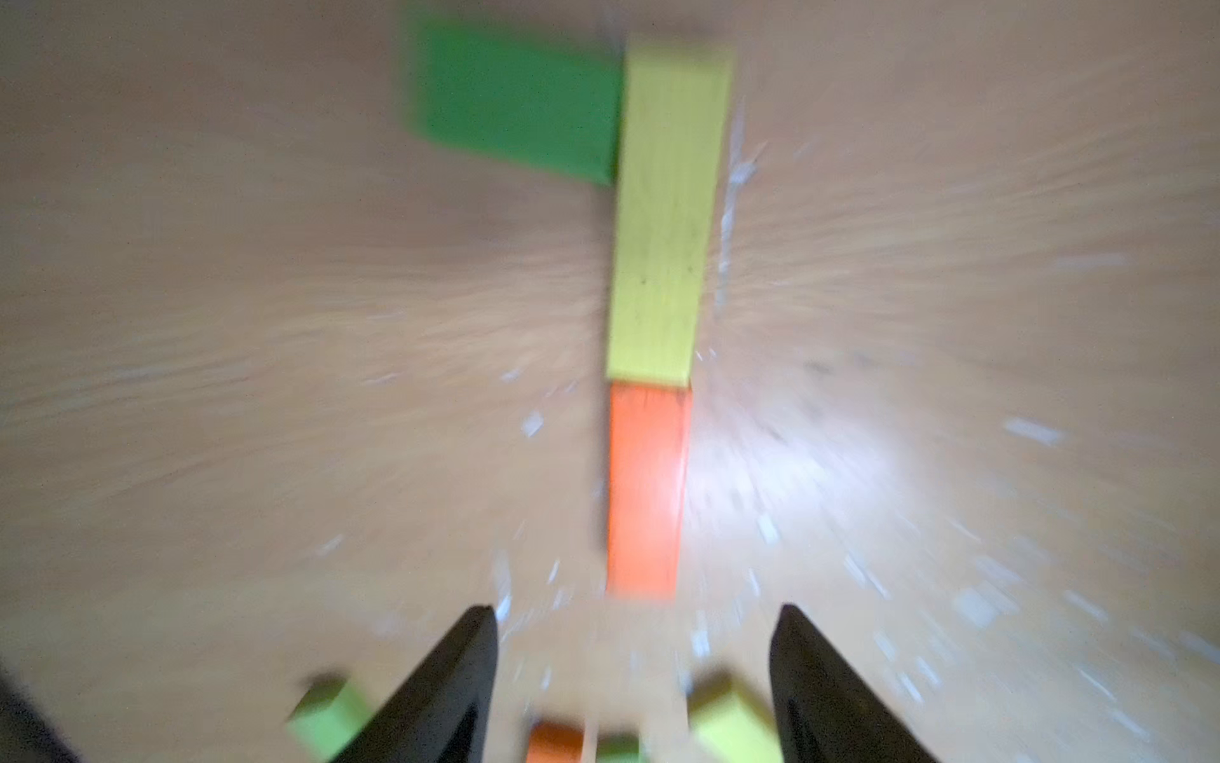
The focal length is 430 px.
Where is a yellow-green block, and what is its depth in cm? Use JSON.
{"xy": [675, 81], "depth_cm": 12.9}
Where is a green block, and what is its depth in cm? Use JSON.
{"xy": [515, 99], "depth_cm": 13.2}
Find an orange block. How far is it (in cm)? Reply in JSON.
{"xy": [650, 411], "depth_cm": 16.2}
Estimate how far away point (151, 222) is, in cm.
16.2
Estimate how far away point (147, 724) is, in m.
0.261
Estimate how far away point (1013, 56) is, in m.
0.133
